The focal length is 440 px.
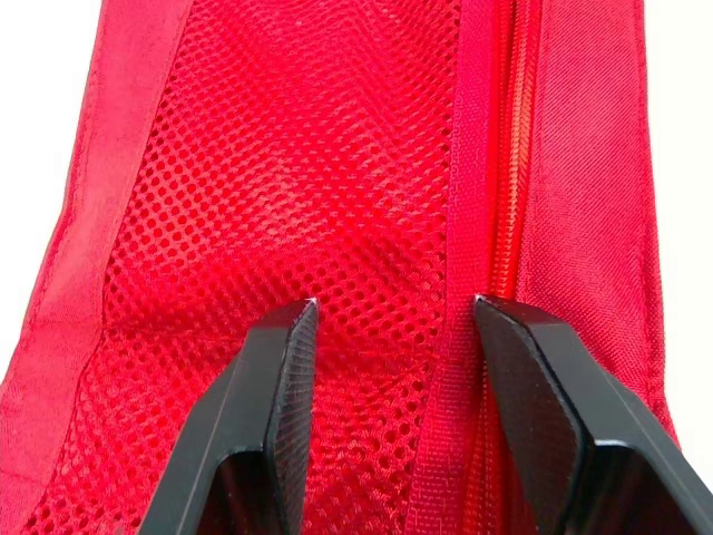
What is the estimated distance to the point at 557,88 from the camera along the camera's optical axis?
10.6 cm

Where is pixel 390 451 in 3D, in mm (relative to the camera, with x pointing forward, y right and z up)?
(91, 7, -38)

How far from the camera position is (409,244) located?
10.4cm

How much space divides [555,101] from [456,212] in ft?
0.120

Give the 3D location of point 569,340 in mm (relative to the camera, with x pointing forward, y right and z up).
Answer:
(70, 34, -12)

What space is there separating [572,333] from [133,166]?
127mm

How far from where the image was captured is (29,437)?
0.373 ft

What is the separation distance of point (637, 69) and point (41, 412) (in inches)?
6.95

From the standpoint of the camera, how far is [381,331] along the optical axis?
100 millimetres

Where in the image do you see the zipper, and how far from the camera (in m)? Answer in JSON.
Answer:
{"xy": [506, 168], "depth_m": 0.103}

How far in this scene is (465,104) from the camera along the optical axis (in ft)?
0.366

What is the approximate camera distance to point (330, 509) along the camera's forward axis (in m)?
0.090

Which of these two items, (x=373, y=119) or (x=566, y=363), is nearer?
(x=566, y=363)

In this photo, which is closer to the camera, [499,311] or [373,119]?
[499,311]

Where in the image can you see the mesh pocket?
[301,168]

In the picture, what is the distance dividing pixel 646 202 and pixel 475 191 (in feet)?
0.129

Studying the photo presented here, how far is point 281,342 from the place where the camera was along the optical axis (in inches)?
2.90

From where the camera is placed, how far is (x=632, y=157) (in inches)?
4.06
